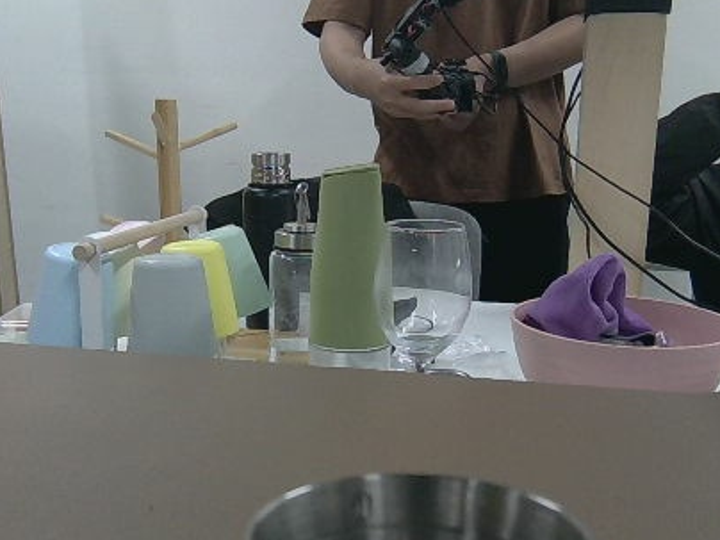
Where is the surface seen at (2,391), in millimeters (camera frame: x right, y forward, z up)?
(-230, 523, -78)

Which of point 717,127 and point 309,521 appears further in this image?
point 717,127

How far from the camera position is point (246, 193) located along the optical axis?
3.418 ft

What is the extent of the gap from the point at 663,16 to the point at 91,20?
1945mm

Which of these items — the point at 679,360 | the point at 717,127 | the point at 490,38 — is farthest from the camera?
the point at 490,38

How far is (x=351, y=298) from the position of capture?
678mm

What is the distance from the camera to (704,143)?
49.87 inches

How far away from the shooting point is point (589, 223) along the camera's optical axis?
3.650ft

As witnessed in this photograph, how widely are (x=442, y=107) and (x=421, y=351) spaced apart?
0.850m

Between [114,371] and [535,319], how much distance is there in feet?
1.263

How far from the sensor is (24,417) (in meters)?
0.479

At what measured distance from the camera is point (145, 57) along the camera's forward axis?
2.546 metres

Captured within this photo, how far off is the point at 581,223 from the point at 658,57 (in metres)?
0.224

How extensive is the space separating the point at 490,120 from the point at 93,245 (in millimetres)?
973

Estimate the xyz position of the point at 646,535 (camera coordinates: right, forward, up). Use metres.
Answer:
(0.123, 0.352, -0.114)

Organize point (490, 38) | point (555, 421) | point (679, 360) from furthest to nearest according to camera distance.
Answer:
point (490, 38)
point (679, 360)
point (555, 421)

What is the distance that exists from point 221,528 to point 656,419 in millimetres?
270

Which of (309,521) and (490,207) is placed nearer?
(309,521)

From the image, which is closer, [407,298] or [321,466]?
[321,466]

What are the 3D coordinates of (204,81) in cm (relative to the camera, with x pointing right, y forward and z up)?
(-47.1, 254.1, 56.8)

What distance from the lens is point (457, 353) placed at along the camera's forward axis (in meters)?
0.922

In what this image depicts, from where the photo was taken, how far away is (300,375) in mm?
563

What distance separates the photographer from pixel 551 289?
29.53 inches
